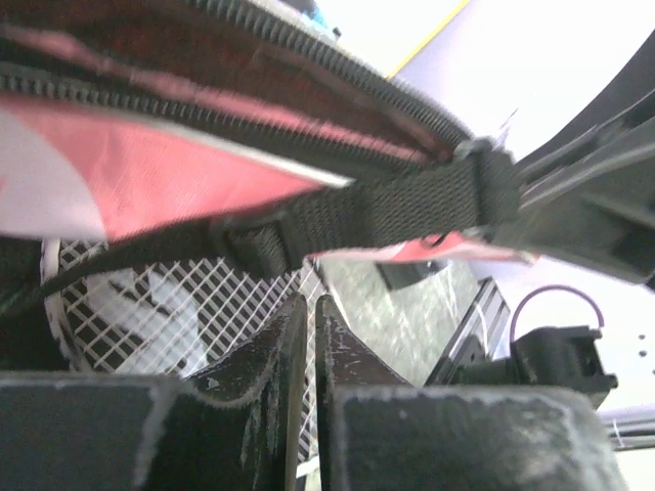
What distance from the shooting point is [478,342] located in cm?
59.0

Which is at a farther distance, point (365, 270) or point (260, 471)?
point (365, 270)

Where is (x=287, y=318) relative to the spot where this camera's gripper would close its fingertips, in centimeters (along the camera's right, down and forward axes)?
(-0.5, 0.1, -3.5)

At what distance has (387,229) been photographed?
113 millimetres

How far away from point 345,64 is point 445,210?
4.6 cm

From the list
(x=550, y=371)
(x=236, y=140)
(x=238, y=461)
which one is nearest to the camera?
(x=238, y=461)

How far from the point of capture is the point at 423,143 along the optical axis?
11.3 cm

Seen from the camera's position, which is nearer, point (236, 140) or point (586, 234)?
point (236, 140)

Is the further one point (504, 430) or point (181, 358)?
point (181, 358)

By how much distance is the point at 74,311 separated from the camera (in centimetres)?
22.2

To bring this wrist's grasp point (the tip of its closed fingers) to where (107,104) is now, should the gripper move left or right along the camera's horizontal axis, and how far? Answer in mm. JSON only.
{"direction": "left", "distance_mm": 39}

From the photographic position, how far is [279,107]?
0.337 feet

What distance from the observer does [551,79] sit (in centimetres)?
62.7

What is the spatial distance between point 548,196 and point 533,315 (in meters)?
0.654

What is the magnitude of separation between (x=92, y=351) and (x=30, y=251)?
5.8 cm

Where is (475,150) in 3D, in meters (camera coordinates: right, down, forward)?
(0.038, -0.025, 0.114)

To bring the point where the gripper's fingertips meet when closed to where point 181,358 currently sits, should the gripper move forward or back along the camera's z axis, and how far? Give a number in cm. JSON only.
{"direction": "forward", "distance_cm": 11.2}

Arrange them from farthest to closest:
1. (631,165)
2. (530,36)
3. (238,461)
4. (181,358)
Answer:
(530,36) > (181,358) > (631,165) > (238,461)

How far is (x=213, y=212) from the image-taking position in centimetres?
11.0

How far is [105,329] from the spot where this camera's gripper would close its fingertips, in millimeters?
141

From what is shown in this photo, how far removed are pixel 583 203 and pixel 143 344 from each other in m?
0.226

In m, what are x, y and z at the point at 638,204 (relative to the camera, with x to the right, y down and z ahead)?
(0.115, -0.015, 0.162)

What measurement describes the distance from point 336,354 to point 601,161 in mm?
113

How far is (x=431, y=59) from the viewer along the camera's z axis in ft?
2.281

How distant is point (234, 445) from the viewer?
0.162 ft

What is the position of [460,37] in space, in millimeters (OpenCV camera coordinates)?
(201, -316, 667)

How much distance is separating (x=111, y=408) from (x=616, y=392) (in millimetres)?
489
